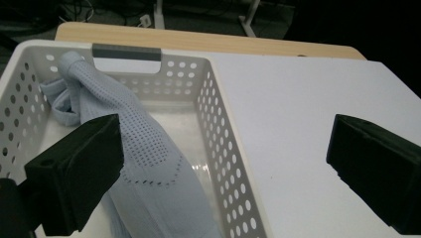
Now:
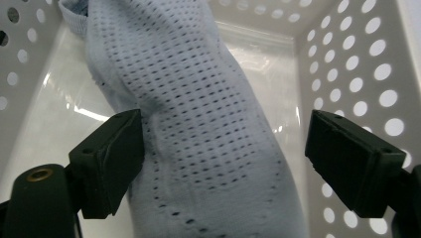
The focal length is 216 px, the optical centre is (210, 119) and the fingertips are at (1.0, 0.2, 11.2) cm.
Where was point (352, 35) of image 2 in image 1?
[216, 97]
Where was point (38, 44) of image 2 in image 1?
[31, 125]
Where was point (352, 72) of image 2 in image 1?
[220, 116]
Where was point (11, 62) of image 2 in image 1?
[19, 136]
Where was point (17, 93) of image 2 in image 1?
[22, 155]
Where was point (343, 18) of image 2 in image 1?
[210, 90]
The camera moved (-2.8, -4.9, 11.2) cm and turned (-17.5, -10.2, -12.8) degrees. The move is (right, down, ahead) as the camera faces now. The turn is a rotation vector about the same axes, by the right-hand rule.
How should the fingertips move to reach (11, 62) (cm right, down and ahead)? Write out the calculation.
Same point in image 1: (19, 136)
Lens distortion: small
Corrected for the turn = (19, 136) rotated by (17.5, 10.2, 12.8) degrees = (79, 36)
Shift in x = 79 - 11 = 68 px
Pixels from centre = 79 - 210 = -131 px
Depth = (focal length × move right - pixels from centre × move ahead) / shift = (216 × (-2.8) - (-131) × 11.2) / 68 = (-604.8 - (-1467.2)) / 68 = 862.4 / 68 = 12.7 cm
Right of the camera = (x - centre x) × depth / focal length = (11 - 210) × 12.7 / 216 = -11.7 cm
Down from the camera = (y - centre y) × depth / focal length = (62 - 119) × 12.7 / 216 = -3.4 cm
From the fingertips = (right, down, depth) - fingertips = (-11.7, -3.4, 12.7) - (1.0, 0.2, 11.2) = (-12.7, -3.6, 1.5) cm
Is that point where the fingertips would close? no
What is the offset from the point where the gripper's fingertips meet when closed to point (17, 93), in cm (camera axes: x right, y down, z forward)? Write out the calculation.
Same point in image 1: (22, 155)
Lens distortion: small
Corrected for the turn = (22, 155) rotated by (17.5, 10.2, 12.8) degrees = (82, 54)
Shift in x = 82 - 17 = 65 px
Pixels from centre = 82 - 210 = -128 px
Depth = (focal length × move right - pixels from centre × move ahead) / shift = (216 × (-2.8) - (-128) × 11.2) / 65 = (-604.8 - (-1433.6)) / 65 = 828.8 / 65 = 12.8 cm
Right of the camera ≈ -11.6 cm
Down from the camera ≈ -1.5 cm
From the fingertips = (right, down, depth) - fingertips = (-11.6, -1.5, 12.8) - (1.0, 0.2, 11.2) = (-12.6, -1.7, 1.6) cm
Is that point where the fingertips would close? no
